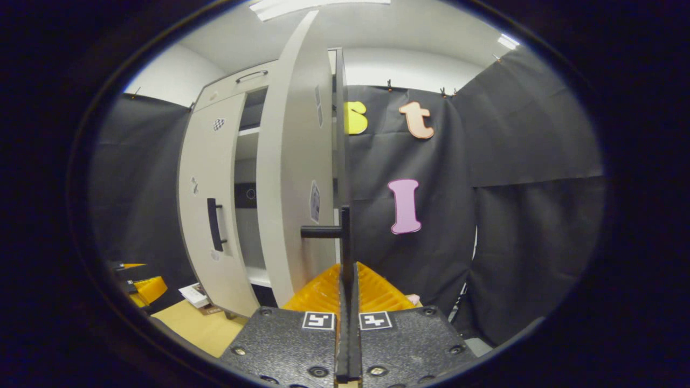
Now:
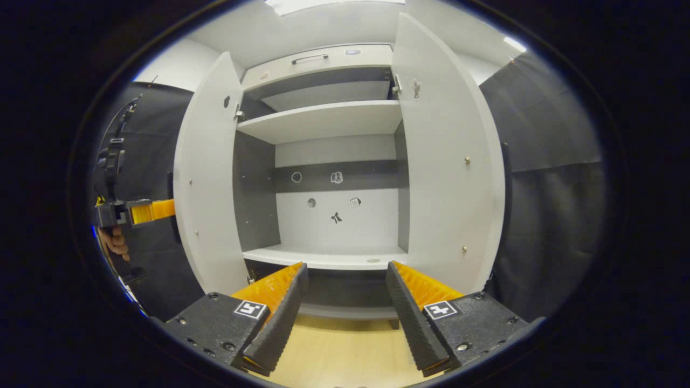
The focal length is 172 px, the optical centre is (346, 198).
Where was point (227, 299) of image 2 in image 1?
on the gripper
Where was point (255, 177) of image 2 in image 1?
hidden
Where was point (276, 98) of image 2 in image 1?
hidden
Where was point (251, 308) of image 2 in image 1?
on the gripper
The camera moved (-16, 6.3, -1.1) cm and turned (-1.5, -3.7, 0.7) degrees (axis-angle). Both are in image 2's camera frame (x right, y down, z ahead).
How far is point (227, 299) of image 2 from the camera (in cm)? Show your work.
Same point in image 1: it moves with the camera, so can't triangulate
Depth by eye ≈ 6.4 cm
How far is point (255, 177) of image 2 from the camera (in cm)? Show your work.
Same point in image 1: hidden, so can't triangulate
Depth by eye ≈ 52.6 cm
